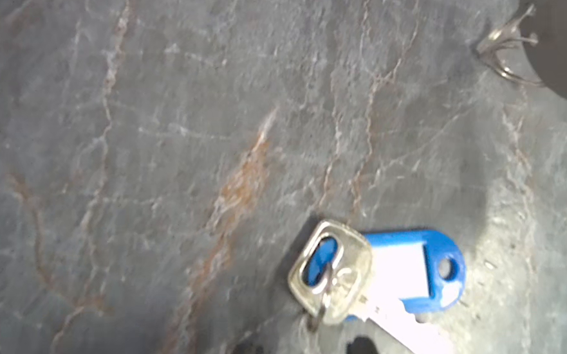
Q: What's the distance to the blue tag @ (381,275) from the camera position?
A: 5.1 in.
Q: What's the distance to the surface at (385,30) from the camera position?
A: 5.7 in.
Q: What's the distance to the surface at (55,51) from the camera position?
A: 5.1 in.
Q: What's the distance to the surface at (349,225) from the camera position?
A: 5.3 in.
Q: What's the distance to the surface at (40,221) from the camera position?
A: 4.9 in.
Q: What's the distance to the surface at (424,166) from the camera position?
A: 5.5 in.
